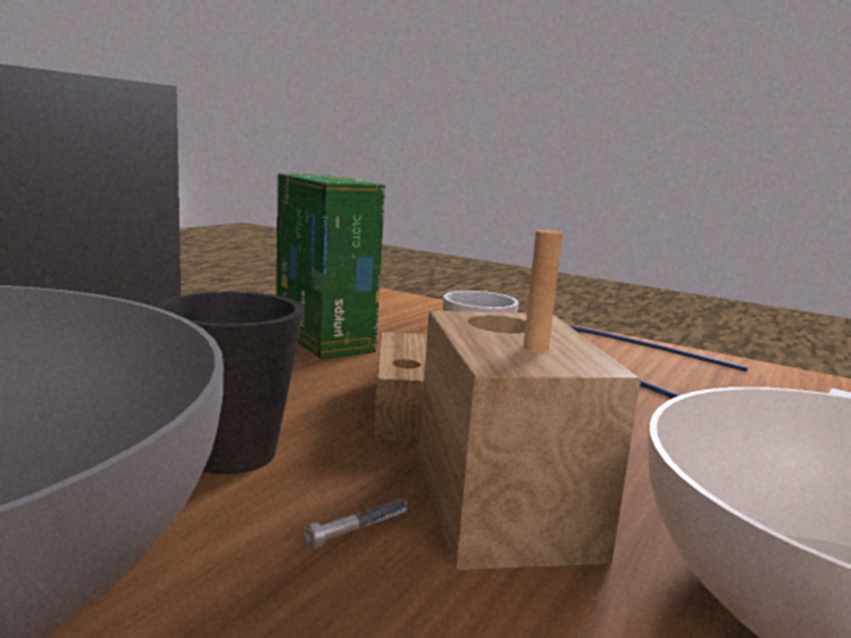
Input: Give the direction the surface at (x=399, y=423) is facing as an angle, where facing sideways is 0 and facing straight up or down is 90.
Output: 0 degrees
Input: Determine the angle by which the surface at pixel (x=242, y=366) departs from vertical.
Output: 8 degrees
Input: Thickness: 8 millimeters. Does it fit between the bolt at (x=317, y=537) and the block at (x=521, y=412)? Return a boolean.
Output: true
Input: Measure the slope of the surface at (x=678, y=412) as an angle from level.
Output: 87 degrees
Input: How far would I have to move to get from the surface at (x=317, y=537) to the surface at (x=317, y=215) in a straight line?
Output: 250 millimeters
